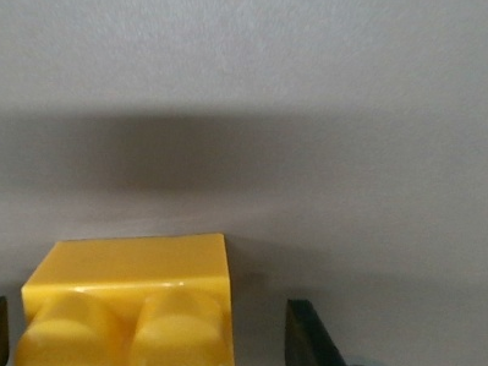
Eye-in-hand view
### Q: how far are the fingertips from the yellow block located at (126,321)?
2.4 centimeters.

